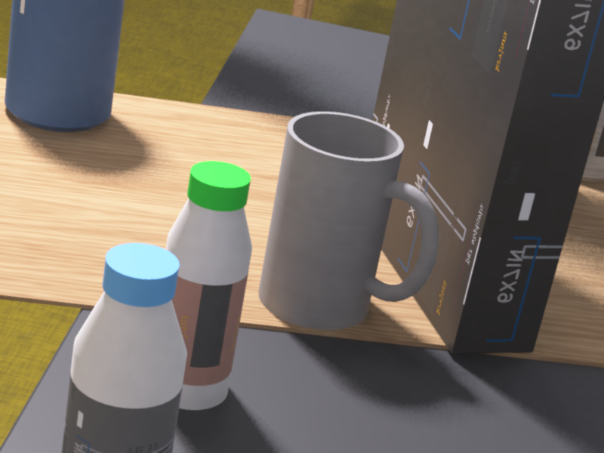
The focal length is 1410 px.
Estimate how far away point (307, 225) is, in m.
0.794
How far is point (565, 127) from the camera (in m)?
0.768
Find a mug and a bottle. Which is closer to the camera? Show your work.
Mug: pixel (338, 222), depth: about 79.0 cm
Bottle: pixel (128, 359), depth: about 57.2 cm
Comparison: 57.2 < 79.0
Closer: bottle
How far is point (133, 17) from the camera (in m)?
3.263
